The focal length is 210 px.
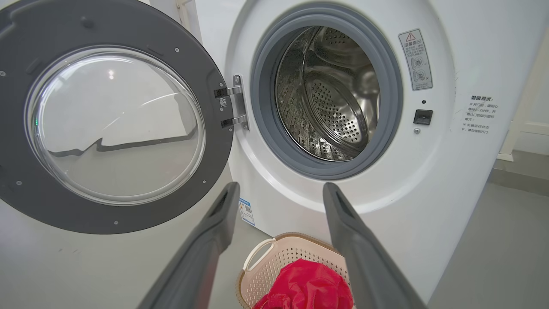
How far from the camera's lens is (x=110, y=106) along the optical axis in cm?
39.8

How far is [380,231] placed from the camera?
437 millimetres

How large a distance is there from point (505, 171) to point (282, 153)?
1.050 m

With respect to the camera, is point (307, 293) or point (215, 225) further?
point (307, 293)

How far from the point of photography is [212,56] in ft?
1.782

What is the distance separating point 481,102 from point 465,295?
1.827ft

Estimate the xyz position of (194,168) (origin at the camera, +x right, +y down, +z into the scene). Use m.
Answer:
(-0.201, -0.009, 0.539)

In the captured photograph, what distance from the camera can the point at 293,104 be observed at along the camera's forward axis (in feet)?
2.635

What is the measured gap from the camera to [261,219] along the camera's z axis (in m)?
0.736

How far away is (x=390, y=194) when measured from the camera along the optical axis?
0.405m

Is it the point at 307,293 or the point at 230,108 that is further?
the point at 230,108

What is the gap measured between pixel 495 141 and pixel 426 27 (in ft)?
0.584

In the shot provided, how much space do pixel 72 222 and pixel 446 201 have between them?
0.711 m

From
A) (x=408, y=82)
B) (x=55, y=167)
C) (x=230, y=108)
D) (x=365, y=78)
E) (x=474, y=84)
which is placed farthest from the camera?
(x=365, y=78)

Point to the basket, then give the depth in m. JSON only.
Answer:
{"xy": [274, 245], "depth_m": 0.578}

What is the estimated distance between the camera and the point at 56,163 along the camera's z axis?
1.247 ft

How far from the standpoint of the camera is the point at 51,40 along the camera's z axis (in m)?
0.329

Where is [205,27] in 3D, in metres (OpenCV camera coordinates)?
(-0.167, -0.359, 0.515)
